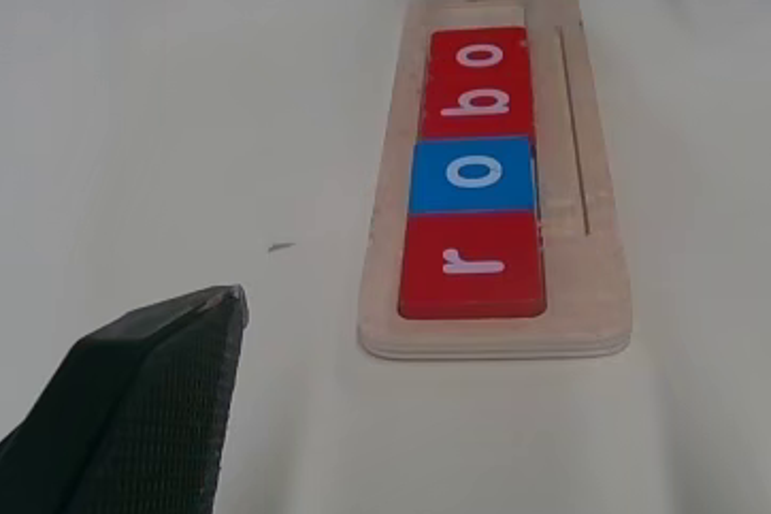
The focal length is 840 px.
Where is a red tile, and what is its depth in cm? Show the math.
Location: (471, 267)
Edge pixels: (403, 266), (542, 266)
Size in the image = 542 - 403 = 139 px
Real size: about 3.1 cm
Distance = focal length * real size / size in the image = 840 * 3.1 / 139 = 18.7 cm
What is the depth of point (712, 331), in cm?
17.8
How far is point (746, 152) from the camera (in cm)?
22.4
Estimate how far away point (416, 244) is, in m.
0.192
